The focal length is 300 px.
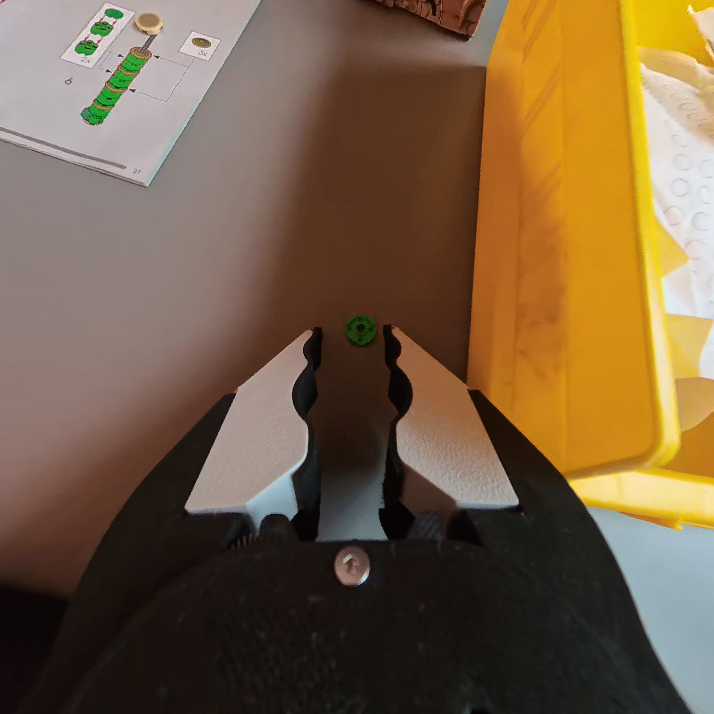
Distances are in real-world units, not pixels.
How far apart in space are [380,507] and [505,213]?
0.483 ft

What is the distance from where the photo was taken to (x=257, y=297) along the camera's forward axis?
15.8 cm

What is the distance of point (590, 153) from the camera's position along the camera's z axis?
8.3 centimetres

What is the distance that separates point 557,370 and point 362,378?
89 millimetres

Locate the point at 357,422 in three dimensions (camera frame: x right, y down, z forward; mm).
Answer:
(0, 32, 148)

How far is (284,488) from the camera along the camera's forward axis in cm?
6.8

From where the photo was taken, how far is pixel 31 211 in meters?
0.157

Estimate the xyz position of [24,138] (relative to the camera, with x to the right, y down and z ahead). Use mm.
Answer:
(-185, -121, 166)

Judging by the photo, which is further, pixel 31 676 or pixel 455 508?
pixel 31 676

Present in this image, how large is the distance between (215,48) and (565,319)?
26.9cm

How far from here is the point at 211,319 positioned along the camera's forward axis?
6.02 inches

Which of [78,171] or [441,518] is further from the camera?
[78,171]

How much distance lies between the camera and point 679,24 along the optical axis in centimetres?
18.4

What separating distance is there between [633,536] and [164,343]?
0.249 meters

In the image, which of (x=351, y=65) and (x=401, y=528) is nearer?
(x=401, y=528)

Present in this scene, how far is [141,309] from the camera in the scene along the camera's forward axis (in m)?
0.150

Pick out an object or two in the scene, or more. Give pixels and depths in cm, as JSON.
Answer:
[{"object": "small green round brick", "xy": [360, 329], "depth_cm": 15.9}, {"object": "yellow bin", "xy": [571, 270], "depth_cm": 8.2}]

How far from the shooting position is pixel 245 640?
1.67 inches
